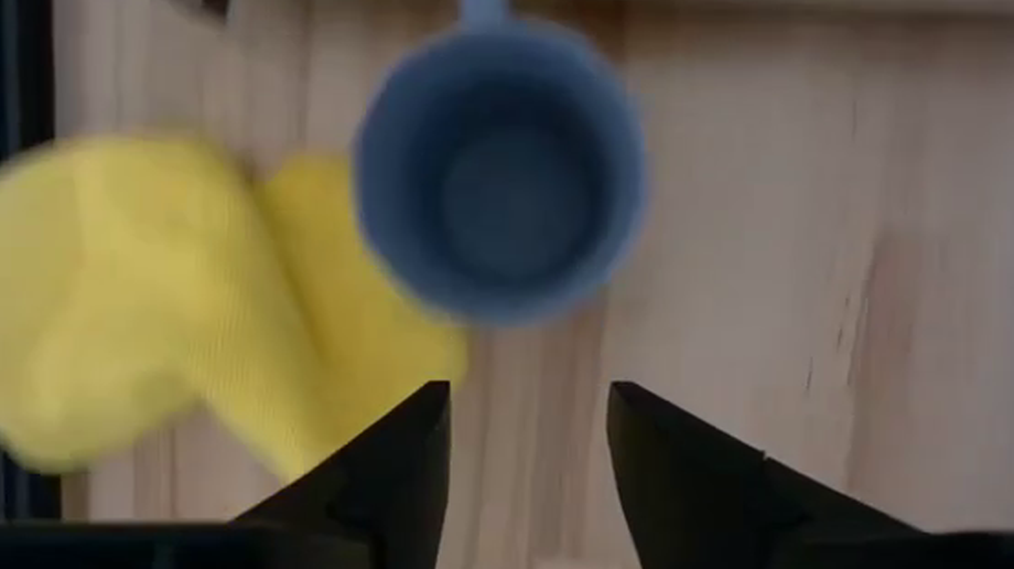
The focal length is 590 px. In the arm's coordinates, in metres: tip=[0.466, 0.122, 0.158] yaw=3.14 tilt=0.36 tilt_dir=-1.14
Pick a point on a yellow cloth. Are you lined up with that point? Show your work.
Yellow cloth: at (132, 350)
Spot straight below the gripper: (563, 346)
Gap right in the picture ≈ -0.157 m
Gap up in the picture ≈ 0.003 m
Picture right, in the arm's axes = (cos(yaw), sin(yaw)) = (cos(3.14), sin(3.14)) = (-1.000, 0.002)
Picture up, in the arm's axes = (-sin(yaw), cos(yaw)) = (-0.002, -1.000)
Move = gap right · picture right + gap up · picture up = -0.157 · (-1.000, 0.002) + 0.003 · (-0.002, -1.000) = (0.157, -0.003) m
Target = tip + move = (0.466, 0.122) + (0.157, -0.003) = (0.623, 0.119) m
Length of the move = √(0.157² + (-0.003)²) = 0.157 m
Lined up (within 0.02 m)? 0.157 ≥ 0.02, so no
